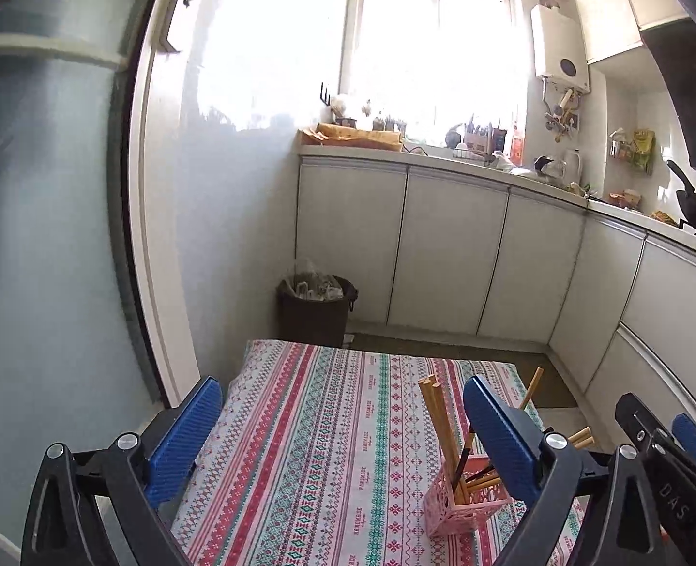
[request] Out of the point at (555, 497) and the point at (577, 163), which one is the farther away?
[reply] The point at (577, 163)
[request] How far are the point at (386, 547) and the point at (555, 497) from each other?
[reply] 349 mm
[request] Depth order question: does the point at (386, 547) come after the point at (566, 328) going away from the camera?
[reply] No
[request] How far into the scene is the point at (340, 550), counting from the camera?
[reply] 249 mm
[request] Is the separation between the point at (413, 237) and the camera under 500 mm?
[reply] No
[request] What's the length of the vector from the point at (186, 224) to the point at (413, 237)?
[reply] 833 mm
[request] From the camera's point of view, is the point at (186, 224) more than 200 mm away?
[reply] Yes
[request] Distance, the point at (577, 163) to the point at (566, 328)?
[reply] 938 mm
